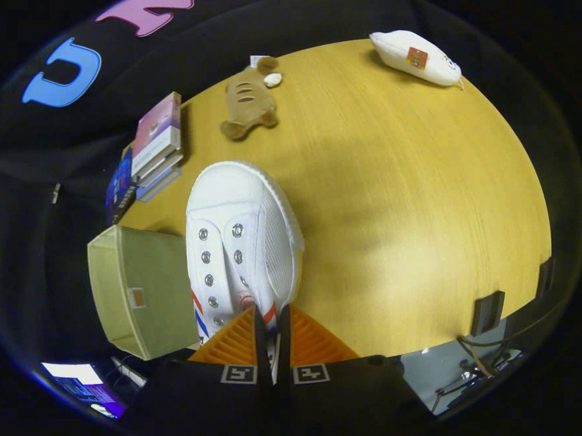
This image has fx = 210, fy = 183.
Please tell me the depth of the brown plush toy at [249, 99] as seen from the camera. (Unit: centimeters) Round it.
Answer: about 36 cm
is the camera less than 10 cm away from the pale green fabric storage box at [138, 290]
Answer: no
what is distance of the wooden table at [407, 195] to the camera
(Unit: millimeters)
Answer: about 284 mm
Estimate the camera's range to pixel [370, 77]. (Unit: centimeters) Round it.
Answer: about 33 cm
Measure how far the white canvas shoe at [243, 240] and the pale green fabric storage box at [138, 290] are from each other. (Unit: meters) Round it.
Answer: about 0.29 m
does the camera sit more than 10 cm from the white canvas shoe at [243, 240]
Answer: yes
